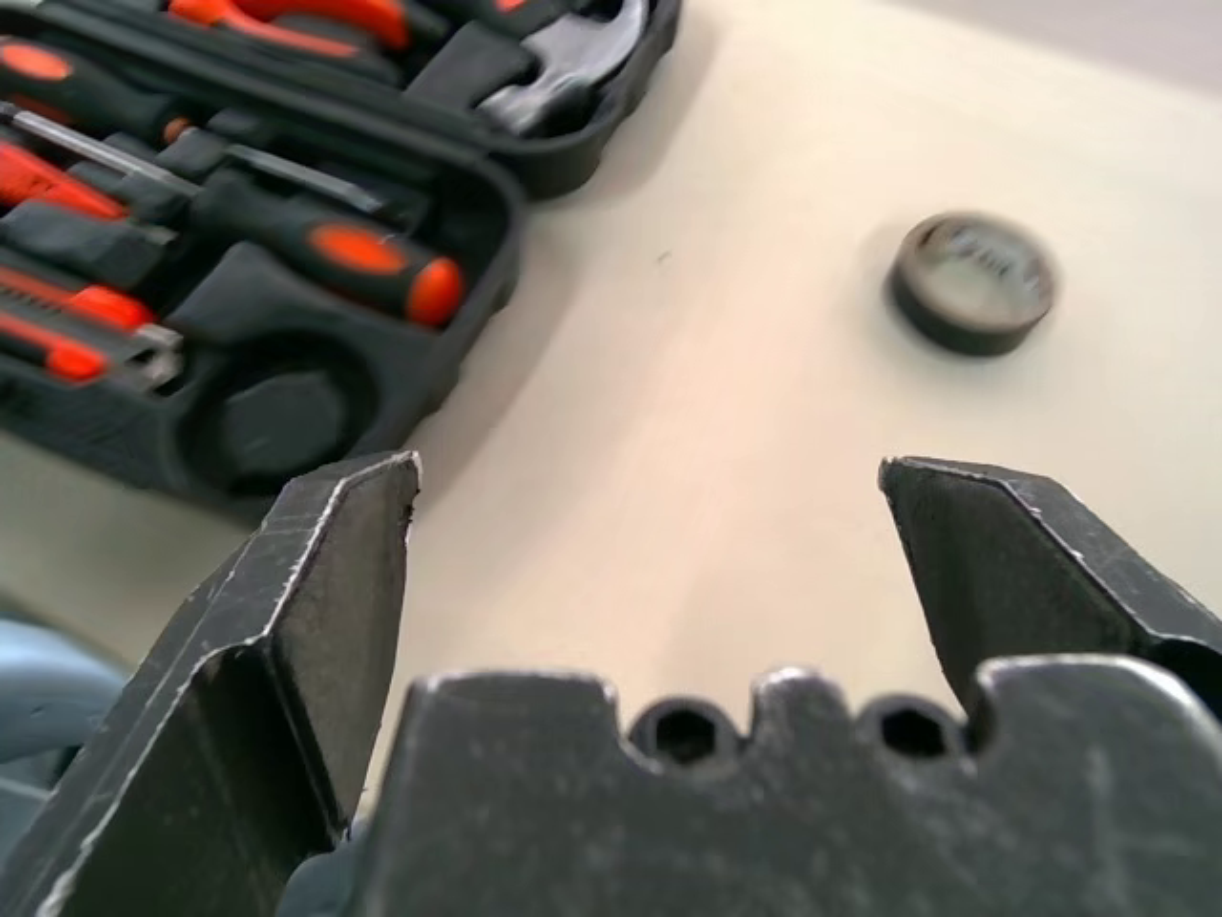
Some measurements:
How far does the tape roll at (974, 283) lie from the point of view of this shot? 26.1 cm
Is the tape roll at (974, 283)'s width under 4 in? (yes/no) yes
